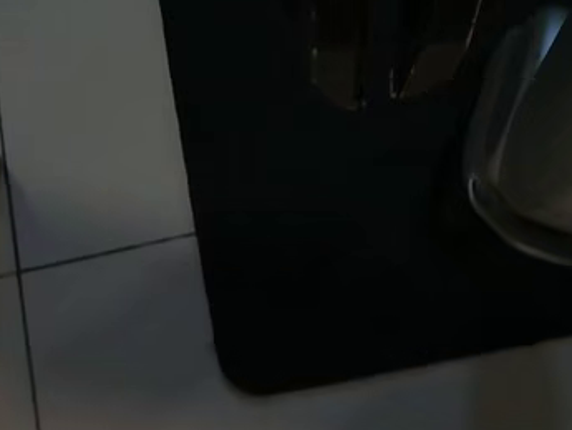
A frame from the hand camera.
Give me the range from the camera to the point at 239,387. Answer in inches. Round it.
approx. 22 in
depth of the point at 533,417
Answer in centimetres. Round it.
approx. 53 cm
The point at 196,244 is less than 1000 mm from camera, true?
yes
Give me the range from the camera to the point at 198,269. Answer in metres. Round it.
approx. 0.58 m
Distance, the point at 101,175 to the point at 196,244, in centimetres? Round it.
approx. 11 cm
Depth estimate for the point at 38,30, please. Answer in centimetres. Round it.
approx. 62 cm
